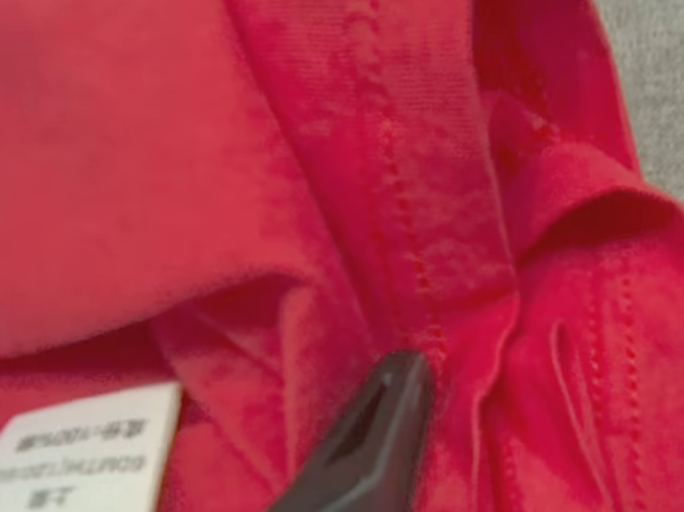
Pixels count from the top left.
* **the surface at column 352, row 135 depth value:** 9.6 cm
* **depth to the surface at column 149, row 3:** 11.1 cm
* **depth to the surface at column 604, row 52:** 10.3 cm
